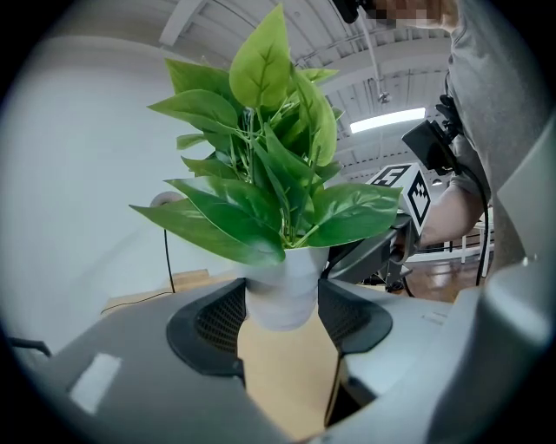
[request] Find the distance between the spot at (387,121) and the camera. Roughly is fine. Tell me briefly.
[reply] That's 1.27 m.
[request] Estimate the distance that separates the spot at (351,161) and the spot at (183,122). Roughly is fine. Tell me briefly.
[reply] My estimate is 4.38 m.
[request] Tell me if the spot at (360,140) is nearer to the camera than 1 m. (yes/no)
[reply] No.
